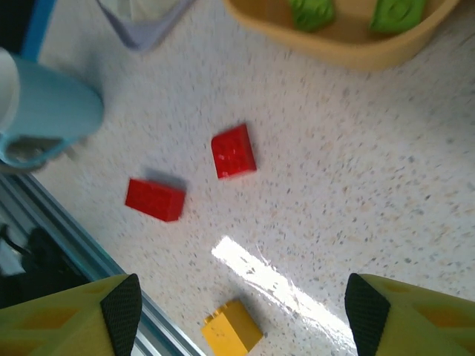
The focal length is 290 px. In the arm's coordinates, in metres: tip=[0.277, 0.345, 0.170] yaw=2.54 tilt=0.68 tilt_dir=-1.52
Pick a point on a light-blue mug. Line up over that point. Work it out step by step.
Light-blue mug: pixel (45, 104)
Spot straight below the gripper: (330, 233)
Gap right in the image ≈ -0.273 m
Gap up in the image ≈ 0.132 m
Image right, in the arm's axes = (cos(yaw), sin(yaw)) = (cos(2.54), sin(2.54)) = (-0.824, 0.566)
Image up, in the arm's axes = (-sin(yaw), cos(yaw)) = (-0.566, -0.824)
Move = gap right × image right + gap up × image up = -0.273 × (-0.824, 0.566) + 0.132 × (-0.566, -0.824) = (0.150, -0.263) m
Goal = tip + move = (0.277, 0.345) + (0.150, -0.263) = (0.427, 0.082) m
Distance to move = √(0.150² + (-0.263)²) = 0.303 m
Lined up already (within 0.02 m)? 0.303 ≥ 0.02, so no
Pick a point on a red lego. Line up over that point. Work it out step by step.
Red lego: pixel (233, 156)
Spot straight below the gripper: (330, 233)
Gap right in the image ≈ -0.079 m
Gap up in the image ≈ 0.068 m
Image right, in the arm's axes = (cos(yaw), sin(yaw)) = (cos(2.54), sin(2.54)) = (-0.824, 0.566)
Image up, in the arm's axes = (-sin(yaw), cos(yaw)) = (-0.566, -0.824)
Move = gap right × image right + gap up × image up = -0.079 × (-0.824, 0.566) + 0.068 × (-0.566, -0.824) = (0.027, -0.101) m
Goal = tip + move = (0.277, 0.345) + (0.027, -0.101) = (0.304, 0.244) m
Distance to move = √(0.027² + (-0.101)²) = 0.105 m
Lined up already (within 0.02 m)? 0.105 ≥ 0.02, so no
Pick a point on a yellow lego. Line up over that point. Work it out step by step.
Yellow lego: pixel (231, 333)
Spot straight below the gripper: (330, 233)
Gap right in the image ≈ -0.078 m
Gap up in the image ≈ -0.083 m
Image right, in the arm's axes = (cos(yaw), sin(yaw)) = (cos(2.54), sin(2.54)) = (-0.824, 0.566)
Image up, in the arm's axes = (-sin(yaw), cos(yaw)) = (-0.566, -0.824)
Move = gap right × image right + gap up × image up = -0.078 × (-0.824, 0.566) + (-0.083) × (-0.566, -0.824) = (0.111, 0.024) m
Goal = tip + move = (0.277, 0.345) + (0.111, 0.024) = (0.388, 0.369) m
Distance to move = √(0.111² + 0.024²) = 0.114 m
Lined up already (within 0.02 m)? 0.114 ≥ 0.02, so no
